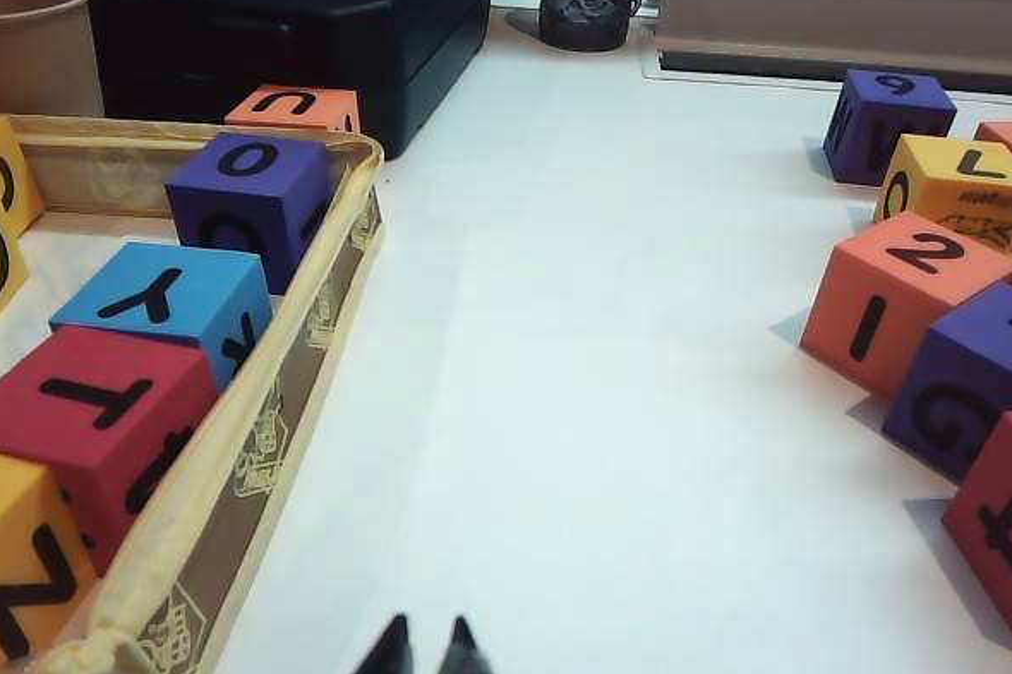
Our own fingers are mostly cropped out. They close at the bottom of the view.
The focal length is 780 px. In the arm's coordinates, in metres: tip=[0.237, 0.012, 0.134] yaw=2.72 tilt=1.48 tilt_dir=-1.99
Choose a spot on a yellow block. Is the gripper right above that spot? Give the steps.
Yellow block: pixel (19, 573)
Going straight down, the gripper lands: below the picture
Error right in the picture ~ -0.114 m
Error up in the picture ~ 0.071 m
Picture right, in the arm's axes = (cos(yaw), sin(yaw)) = (cos(2.72), sin(2.72)) = (-0.912, 0.409)
Picture up, in the arm's axes = (-sin(yaw), cos(yaw)) = (-0.409, -0.912)
Move = error right * picture right + error up * picture up = -0.114 * (-0.912, 0.409) + 0.071 * (-0.409, -0.912) = (0.075, -0.111) m
Target = tip + move = (0.237, 0.012) + (0.075, -0.111) = (0.312, -0.099) m
Length of the move = sqrt(0.075**2 + (-0.111)**2) = 0.134 m
Lined up (within 0.02 m)? 0.134 >= 0.02, so no
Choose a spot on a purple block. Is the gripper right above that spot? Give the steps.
Purple block: pixel (885, 105)
Going straight down, the gripper lands: below the picture
Error right in the picture ~ 0.212 m
Error up in the picture ~ 0.371 m
Picture right, in the arm's axes = (cos(yaw), sin(yaw)) = (cos(2.72), sin(2.72)) = (-0.912, 0.409)
Picture up, in the arm's axes = (-sin(yaw), cos(yaw)) = (-0.409, -0.912)
Move = error right * picture right + error up * picture up = 0.212 * (-0.912, 0.409) + 0.371 * (-0.409, -0.912) = (-0.345, -0.252) m
Target = tip + move = (0.237, 0.012) + (-0.345, -0.252) = (-0.108, -0.240) m
Length of the move = sqrt((-0.345)**2 + (-0.252)**2) = 0.427 m
Lined up (within 0.02 m)? 0.427 >= 0.02, so no
